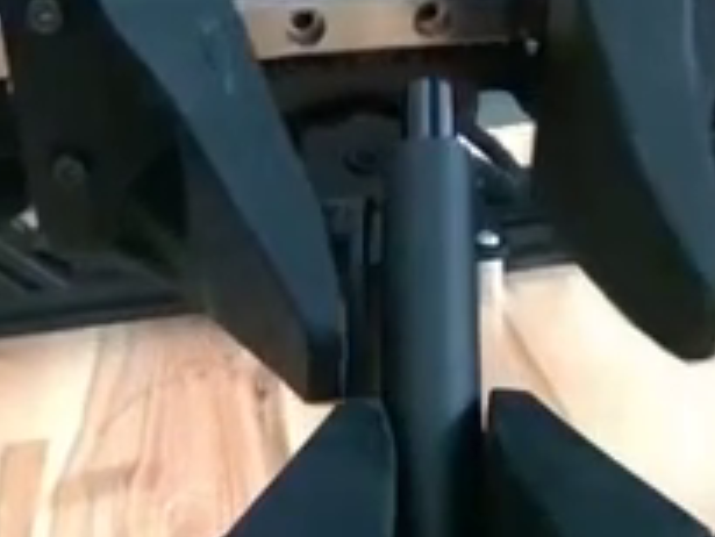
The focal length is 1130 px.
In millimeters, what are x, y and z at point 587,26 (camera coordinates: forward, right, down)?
(132, 27, -28)

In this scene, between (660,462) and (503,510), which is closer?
(503,510)

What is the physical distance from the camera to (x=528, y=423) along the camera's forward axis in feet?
0.321

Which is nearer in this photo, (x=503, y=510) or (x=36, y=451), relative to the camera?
(x=503, y=510)

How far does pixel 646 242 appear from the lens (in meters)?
0.124

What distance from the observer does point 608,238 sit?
0.428 feet

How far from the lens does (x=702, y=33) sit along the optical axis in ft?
0.474

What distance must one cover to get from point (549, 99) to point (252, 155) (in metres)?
0.045

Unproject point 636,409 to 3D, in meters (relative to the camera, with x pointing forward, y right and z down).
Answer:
(0.408, 0.099, 0.050)

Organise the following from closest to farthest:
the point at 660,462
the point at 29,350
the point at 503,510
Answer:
the point at 503,510, the point at 660,462, the point at 29,350

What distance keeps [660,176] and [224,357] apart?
35.3 centimetres

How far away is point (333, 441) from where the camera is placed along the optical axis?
0.308 feet

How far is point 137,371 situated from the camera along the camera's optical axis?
1.490 ft

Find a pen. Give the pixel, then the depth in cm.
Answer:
(413,371), 10.3 cm

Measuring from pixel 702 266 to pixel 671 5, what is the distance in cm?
3.4

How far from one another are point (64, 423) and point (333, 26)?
30.2 centimetres

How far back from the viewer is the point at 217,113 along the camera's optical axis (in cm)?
12.1

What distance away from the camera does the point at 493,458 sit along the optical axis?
93 mm
